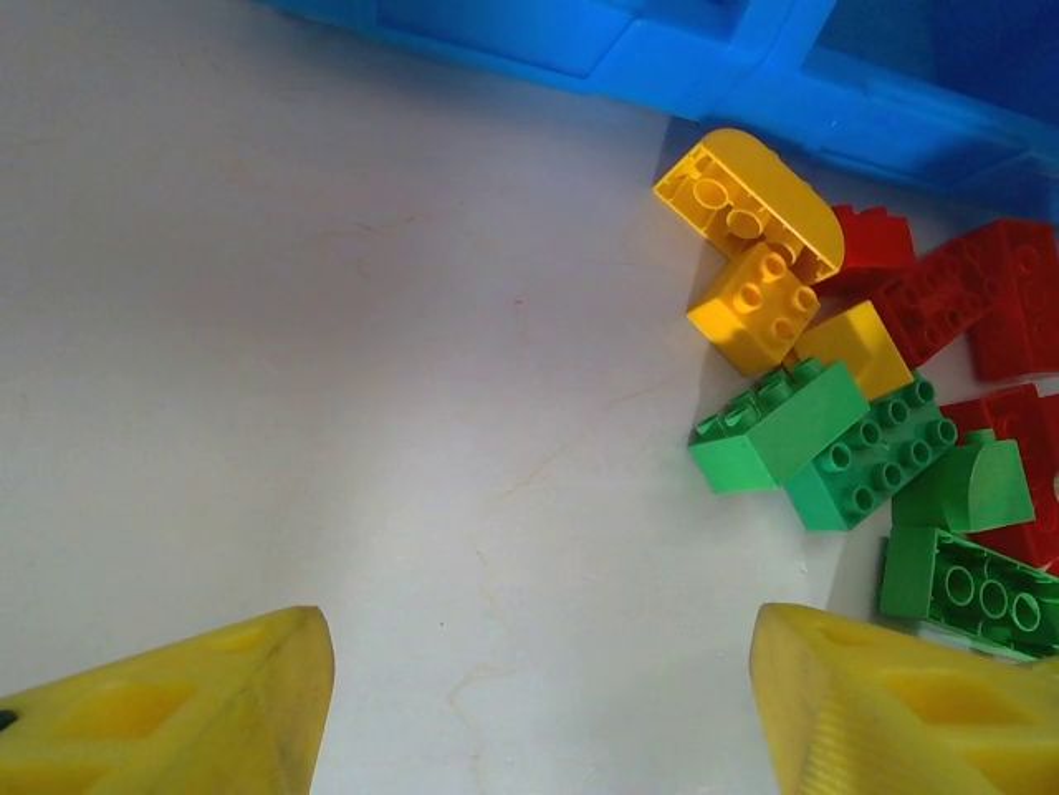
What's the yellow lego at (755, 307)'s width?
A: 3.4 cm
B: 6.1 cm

A

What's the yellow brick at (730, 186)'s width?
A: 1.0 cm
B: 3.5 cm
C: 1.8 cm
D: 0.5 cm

B

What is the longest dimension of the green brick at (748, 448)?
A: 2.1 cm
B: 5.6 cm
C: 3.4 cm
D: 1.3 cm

B

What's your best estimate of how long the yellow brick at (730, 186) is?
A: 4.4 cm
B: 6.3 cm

B

